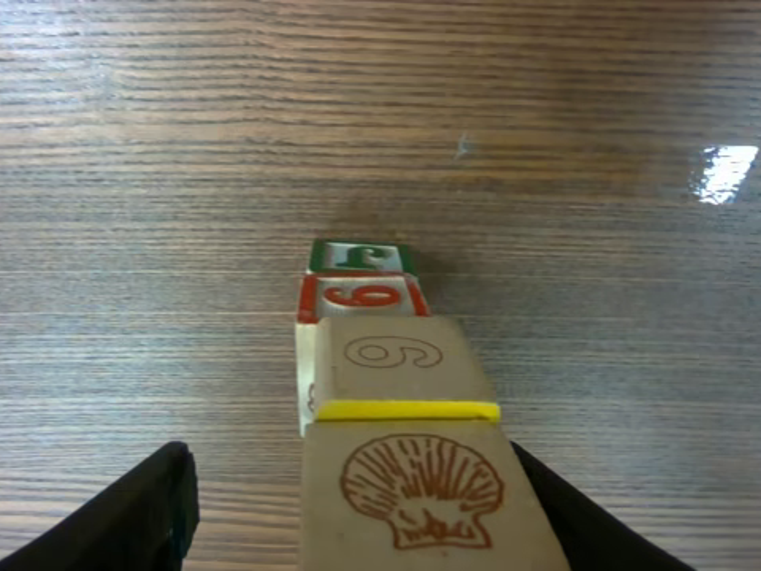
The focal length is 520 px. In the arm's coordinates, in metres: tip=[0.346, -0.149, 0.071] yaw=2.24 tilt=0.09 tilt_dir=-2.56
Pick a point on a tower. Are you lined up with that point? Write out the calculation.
Tower: pixel (370, 373)
Where the gripper would land: (341, 298)
Gap right in the image ≈ 0.005 m
Gap up in the image ≈ 0.020 m (measured parallel to the ground, though from here the point appears below the landing spot)
Image right, in the arm's axes = (cos(yaw), sin(yaw)) = (cos(2.24), sin(2.24)) = (-0.620, 0.784)
Image up, in the arm's axes = (-sin(yaw), cos(yaw)) = (-0.784, -0.620)
Move = gap right × image right + gap up × image up = 0.005 × (-0.620, 0.784) + 0.020 × (-0.784, -0.620) = (-0.019, -0.008) m
New position = tip + move = (0.346, -0.149) + (-0.019, -0.008) = (0.327, -0.157) m
Length of the move = √((-0.019)² + (-0.008)²) = 0.021 m
Lined up (within 0.02 m)? 0.021 ≥ 0.02, so no
